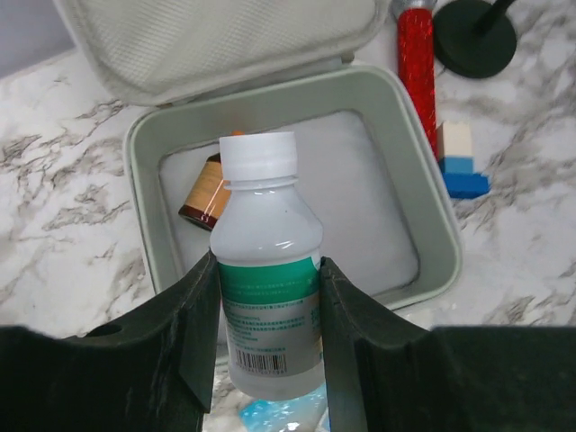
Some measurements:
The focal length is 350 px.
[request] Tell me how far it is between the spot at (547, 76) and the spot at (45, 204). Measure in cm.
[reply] 60.3 cm.
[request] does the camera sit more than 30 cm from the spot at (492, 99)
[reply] Yes.
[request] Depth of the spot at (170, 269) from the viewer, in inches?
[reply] 12.4 in.
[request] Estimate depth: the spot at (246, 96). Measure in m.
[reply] 0.313 m.
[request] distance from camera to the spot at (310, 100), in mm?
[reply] 355 mm.
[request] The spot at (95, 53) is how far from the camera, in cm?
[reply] 25.9 cm.
